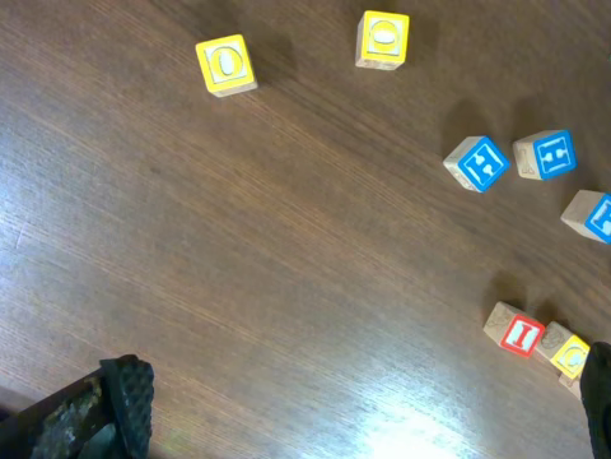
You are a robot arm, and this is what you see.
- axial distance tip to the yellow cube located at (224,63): 212 mm
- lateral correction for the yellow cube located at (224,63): Left
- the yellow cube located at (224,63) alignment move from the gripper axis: Left by 83 mm, up by 52 mm
